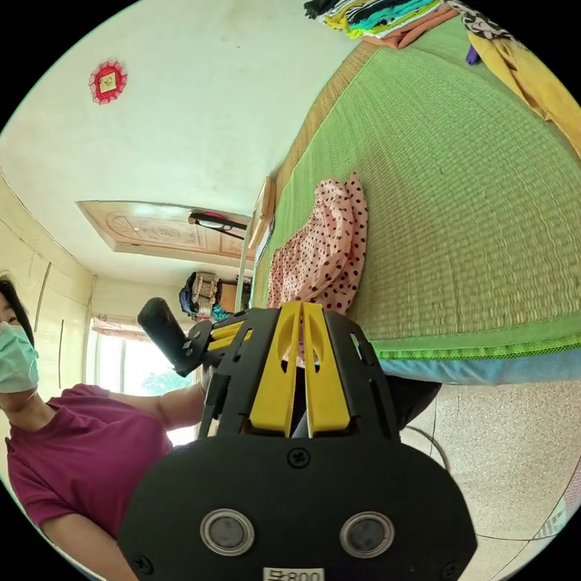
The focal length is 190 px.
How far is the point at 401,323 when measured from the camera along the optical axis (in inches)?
8.04

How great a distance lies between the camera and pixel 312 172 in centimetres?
58.3

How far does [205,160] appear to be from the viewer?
3.217ft

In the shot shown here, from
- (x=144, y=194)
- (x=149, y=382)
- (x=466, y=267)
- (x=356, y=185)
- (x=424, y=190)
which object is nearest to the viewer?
(x=466, y=267)

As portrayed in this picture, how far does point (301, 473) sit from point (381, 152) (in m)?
0.420

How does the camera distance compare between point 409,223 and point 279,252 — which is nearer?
point 409,223

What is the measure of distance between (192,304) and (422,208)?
2.607 m

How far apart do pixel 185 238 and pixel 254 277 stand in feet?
3.897

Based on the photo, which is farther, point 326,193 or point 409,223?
point 326,193

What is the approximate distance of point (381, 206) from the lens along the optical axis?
0.272 metres

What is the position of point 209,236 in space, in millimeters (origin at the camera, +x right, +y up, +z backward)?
(-840, 572, -1876)

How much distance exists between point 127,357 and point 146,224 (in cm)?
256.0

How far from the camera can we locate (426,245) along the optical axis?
0.189m

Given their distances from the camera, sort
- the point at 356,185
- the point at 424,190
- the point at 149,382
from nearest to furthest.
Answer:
the point at 424,190
the point at 356,185
the point at 149,382

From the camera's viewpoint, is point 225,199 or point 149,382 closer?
point 225,199

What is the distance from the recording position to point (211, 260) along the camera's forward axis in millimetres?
2323

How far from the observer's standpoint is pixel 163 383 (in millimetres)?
2721

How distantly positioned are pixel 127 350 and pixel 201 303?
77.03 inches

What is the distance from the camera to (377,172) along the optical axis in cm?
28.8

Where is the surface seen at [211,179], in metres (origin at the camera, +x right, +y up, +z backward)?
(-0.536, 0.758, -1.141)

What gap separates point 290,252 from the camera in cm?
60.4

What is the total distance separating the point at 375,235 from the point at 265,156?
1.038 m

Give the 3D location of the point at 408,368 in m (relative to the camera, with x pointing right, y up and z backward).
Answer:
(0.145, -0.093, -0.195)
